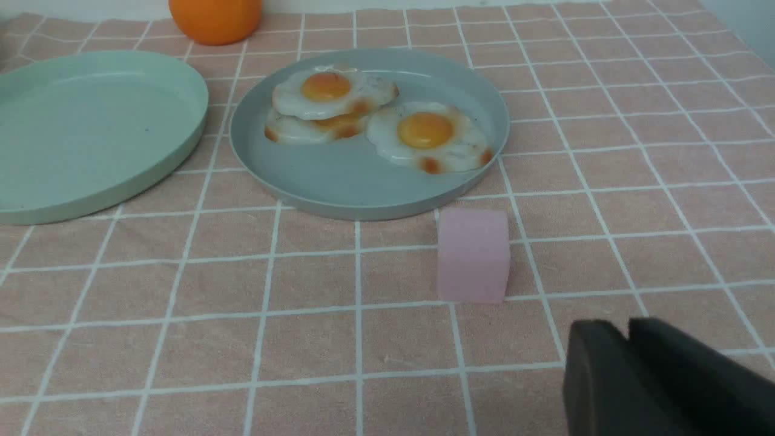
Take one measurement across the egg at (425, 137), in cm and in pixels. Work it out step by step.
True span ~ 8.1 cm
Edge pixels: (367, 137), (486, 137)
Apparent span = 486 - 367 = 119 px
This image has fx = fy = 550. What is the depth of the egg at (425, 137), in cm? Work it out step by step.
Depth = focal length * true span / apparent span = 550 * 8.1 / 119 = 37.4 cm
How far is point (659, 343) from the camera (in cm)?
9.6
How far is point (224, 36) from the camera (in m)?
0.459
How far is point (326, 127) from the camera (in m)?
0.374
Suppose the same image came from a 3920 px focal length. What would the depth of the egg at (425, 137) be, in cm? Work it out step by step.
Depth = focal length * true span / apparent span = 3920 * 8.1 / 119 = 266.8 cm
